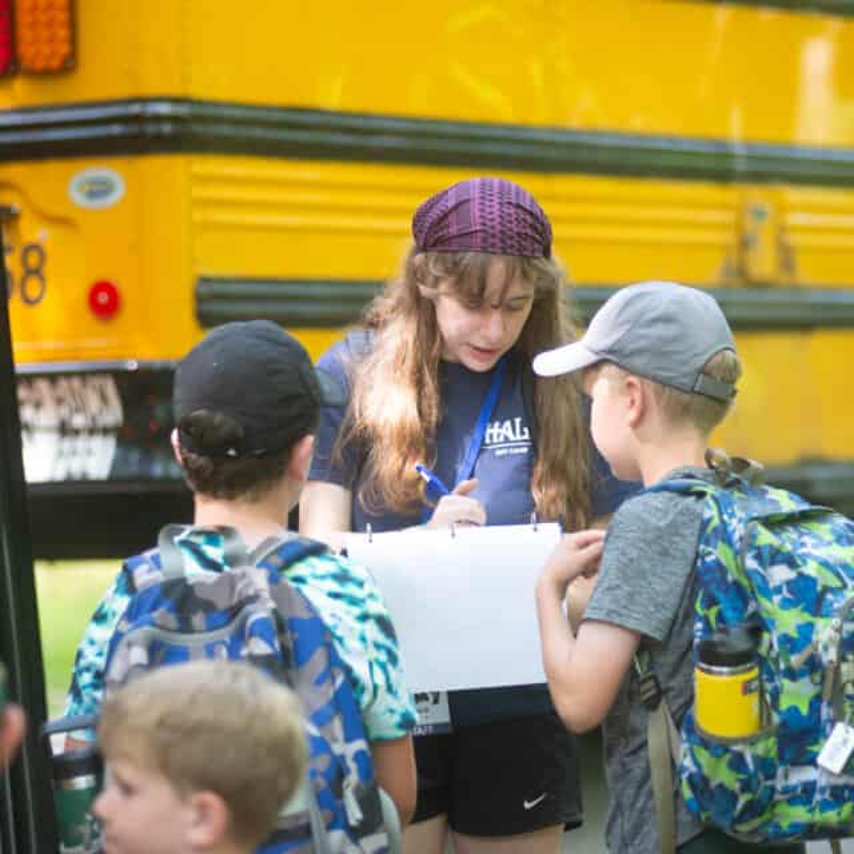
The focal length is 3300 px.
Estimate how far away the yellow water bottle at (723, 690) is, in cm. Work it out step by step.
Edges: (731, 629), (730, 740)
Physical size ≈ 12.7 cm
Apparent size = √((731 − 730)² + (740 − 629)²) = 111 px
Distance = focal length × physical size / apparent size = 3300 × 12.7 / 111 = 377.6 cm
